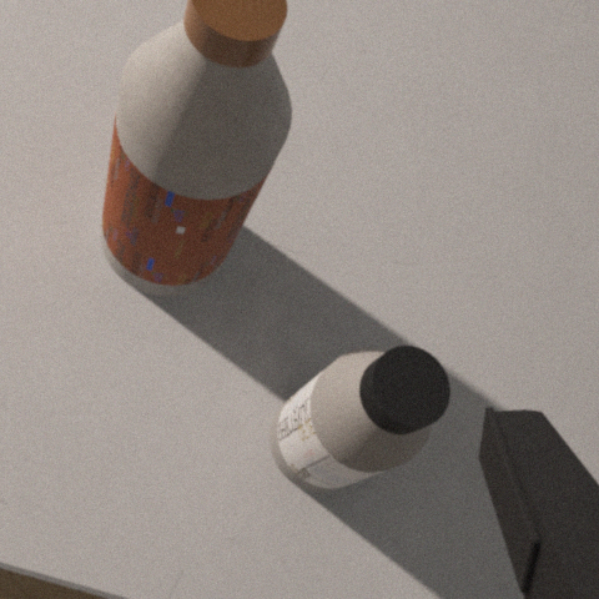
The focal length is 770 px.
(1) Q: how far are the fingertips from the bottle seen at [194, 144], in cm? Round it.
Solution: approximately 17 cm
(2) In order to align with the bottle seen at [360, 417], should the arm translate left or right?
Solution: right
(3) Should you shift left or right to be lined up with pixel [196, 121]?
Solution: left
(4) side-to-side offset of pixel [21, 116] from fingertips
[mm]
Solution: left 112 mm
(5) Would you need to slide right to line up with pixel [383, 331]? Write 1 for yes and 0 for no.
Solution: 1
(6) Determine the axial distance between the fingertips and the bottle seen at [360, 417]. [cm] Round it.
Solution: approximately 13 cm
